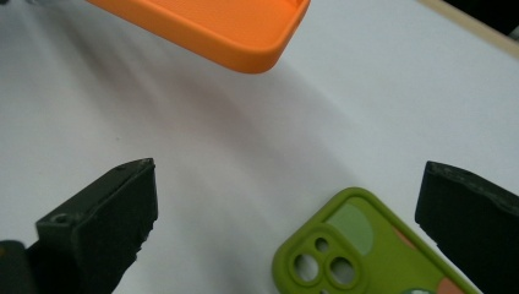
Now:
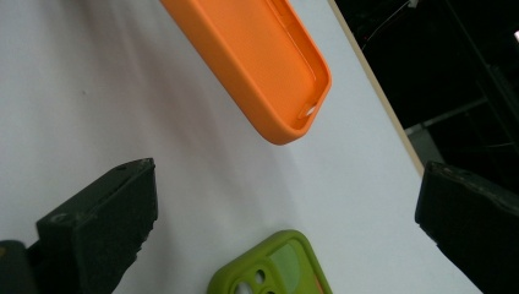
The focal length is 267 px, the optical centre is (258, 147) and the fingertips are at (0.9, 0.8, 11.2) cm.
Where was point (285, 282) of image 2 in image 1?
[355, 243]
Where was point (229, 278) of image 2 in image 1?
[283, 254]
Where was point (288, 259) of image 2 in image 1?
[352, 219]
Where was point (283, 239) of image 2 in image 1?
[339, 200]
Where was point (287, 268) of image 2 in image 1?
[353, 229]
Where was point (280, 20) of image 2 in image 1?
out of view
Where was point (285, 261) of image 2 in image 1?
[349, 222]
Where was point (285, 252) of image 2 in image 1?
[347, 213]
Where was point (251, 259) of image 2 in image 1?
[305, 229]
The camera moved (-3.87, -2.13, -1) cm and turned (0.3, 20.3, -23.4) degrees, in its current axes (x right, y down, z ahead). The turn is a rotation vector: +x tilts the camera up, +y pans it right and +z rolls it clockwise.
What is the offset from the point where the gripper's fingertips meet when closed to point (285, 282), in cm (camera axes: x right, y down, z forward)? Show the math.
In image 1: (355, 243)
Lens distortion: small
With the camera's turn undone = (355, 243) rotated by (-0.3, -20.3, 23.4) degrees = (215, 252)
Disparity in x = 215 - 285 = -70 px
Pixels from centre = 215 - 258 = -43 px
Depth = (focal length × move right - pixels from centre × move ahead) / disparity = (267 × (-3.87) - (-43) × (-1)) / (-70) = (-1033.29 - 43) / (-70) = -1076.29 / (-70) = 15.4 cm
Right of the camera = (x - centre x) × depth / focal length = (285 - 258) × 15.4 / 267 = 1.6 cm
Down from the camera = (y - centre y) × depth / focal length = (282 - 147) × 15.4 / 267 = 7.8 cm
From the fingertips = (right, down, depth) - fingertips = (1.6, 7.8, 15.4) - (0.9, 0.8, 11.2) = (0.7, 7.0, 4.2) cm
Between the fingers? no
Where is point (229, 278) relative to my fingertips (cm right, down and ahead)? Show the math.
In image 1: (283, 254)
Lens distortion: small
With the camera's turn undone = (283, 254) rotated by (-0.3, -20.3, 23.4) degrees = (141, 243)
Disparity in x = 141 - 229 = -88 px
Pixels from centre = 141 - 258 = -117 px
Depth = (focal length × move right - pixels from centre × move ahead) / disparity = (267 × (-3.87) - (-117) × (-1)) / (-88) = (-1033.29 - 117) / (-88) = -1150.29 / (-88) = 13.1 cm
Right of the camera = (x - centre x) × depth / focal length = (229 - 258) × 13.1 / 267 = -1.4 cm
Down from the camera = (y - centre y) × depth / focal length = (278 - 147) × 13.1 / 267 = 6.4 cm
From the fingertips = (right, down, depth) - fingertips = (-1.4, 6.4, 13.1) - (0.9, 0.8, 11.2) = (-2.3, 5.6, 1.9) cm
Between the fingers? no
